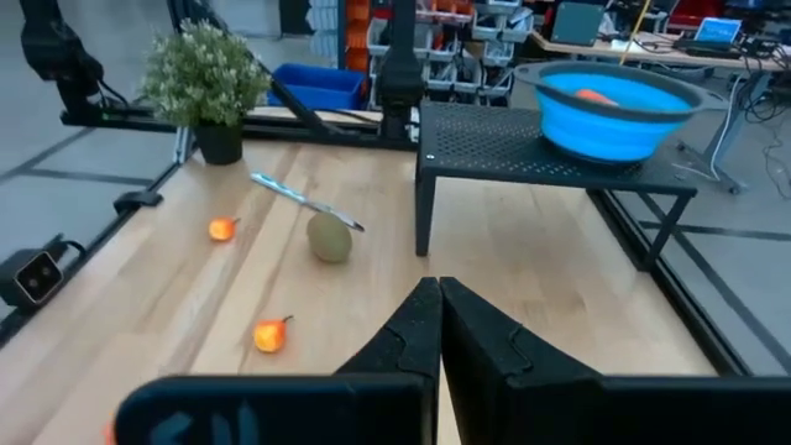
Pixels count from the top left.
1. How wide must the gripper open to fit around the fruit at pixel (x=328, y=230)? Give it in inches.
It's about 2.1 inches across.
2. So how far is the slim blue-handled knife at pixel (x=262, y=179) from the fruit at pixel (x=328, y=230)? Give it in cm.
That's roughly 21.2 centimeters.
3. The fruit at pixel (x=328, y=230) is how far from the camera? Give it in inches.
19.5 inches.
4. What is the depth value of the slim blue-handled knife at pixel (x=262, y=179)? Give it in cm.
The depth is 64.3 centimeters.
